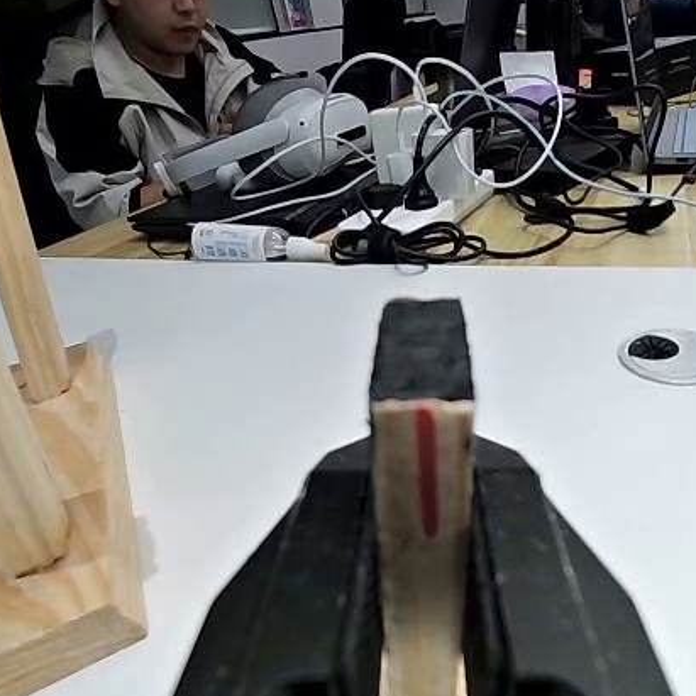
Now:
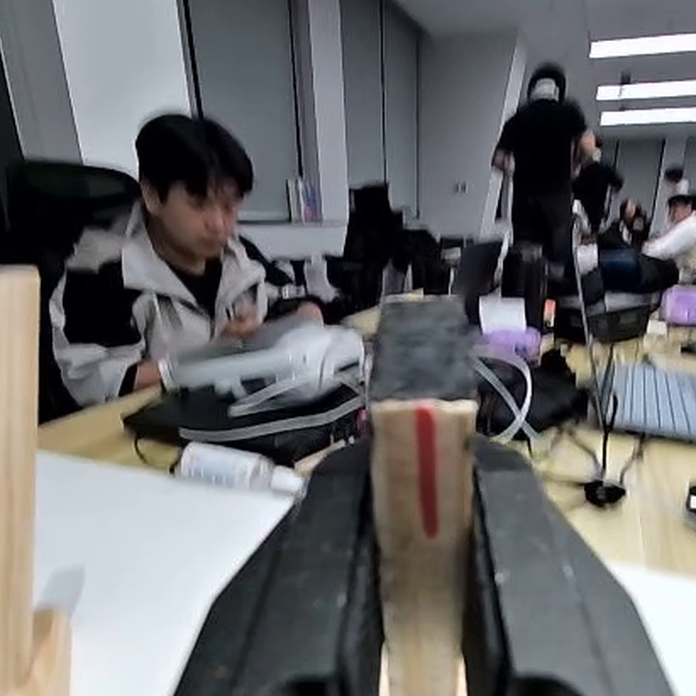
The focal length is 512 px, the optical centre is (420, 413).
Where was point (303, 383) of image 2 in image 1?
[305, 154]
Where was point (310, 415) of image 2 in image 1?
[319, 194]
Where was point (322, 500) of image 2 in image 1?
on the gripper
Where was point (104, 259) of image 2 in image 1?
[76, 69]
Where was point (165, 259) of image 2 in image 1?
[141, 65]
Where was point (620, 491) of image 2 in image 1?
[668, 210]
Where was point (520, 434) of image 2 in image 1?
[552, 182]
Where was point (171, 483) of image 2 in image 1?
[189, 267]
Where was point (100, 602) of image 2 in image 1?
[135, 350]
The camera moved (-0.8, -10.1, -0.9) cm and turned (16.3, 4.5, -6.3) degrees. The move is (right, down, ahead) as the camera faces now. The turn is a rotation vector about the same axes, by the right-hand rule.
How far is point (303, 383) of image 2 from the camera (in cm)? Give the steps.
Match in image 1: (305, 154)
Lens distortion: small
Corrected for the turn = (305, 154) rotated by (-16.3, -4.5, 6.3) degrees = (295, 303)
Disparity in y = 303 − 383 = -80 px
Pixels from centre = 303 − 413 = -110 px
Depth = (focal length × move down − pixels from centre × move ahead) / disparity = (512 × (-10.1) − (-110) × (-0.9)) / (-80) = (-5171.2 − 99) / (-80) = -5270.2 / (-80) = 65.9 cm
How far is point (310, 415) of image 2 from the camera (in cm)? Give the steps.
Match in image 1: (319, 194)
Lens distortion: small
Corrected for the turn = (319, 194) rotated by (-16.3, -4.5, 6.3) degrees = (302, 338)
Disparity in y = 338 − 415 = -77 px
Pixels from centre = 338 − 413 = -75 px
Depth = (focal length × move down − pixels from centre × move ahead) / disparity = (512 × (-10.1) − (-75) × (-0.9)) / (-77) = (-5171.2 − 67.5) / (-77) = -5238.7 / (-77) = 68.0 cm
